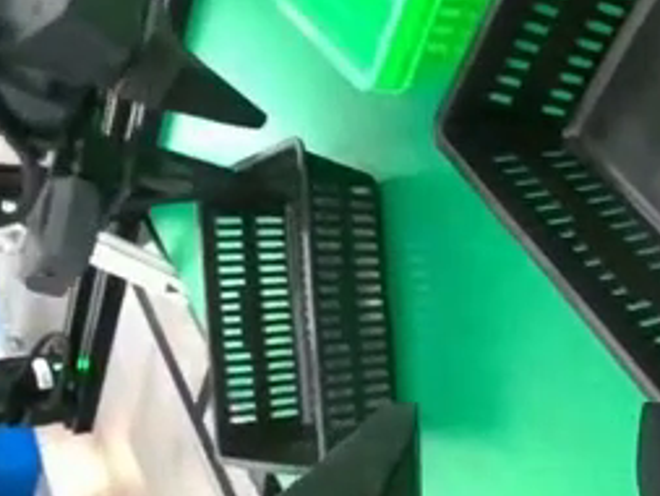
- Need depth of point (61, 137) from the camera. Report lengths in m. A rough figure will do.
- Somewhere near 0.39 metres.
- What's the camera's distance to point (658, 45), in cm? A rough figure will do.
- Approximately 28 centimetres.
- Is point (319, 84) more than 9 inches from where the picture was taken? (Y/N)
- Y
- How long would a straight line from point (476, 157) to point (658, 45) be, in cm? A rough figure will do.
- Straight line: 7 centimetres.
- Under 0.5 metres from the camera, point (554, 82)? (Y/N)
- Y
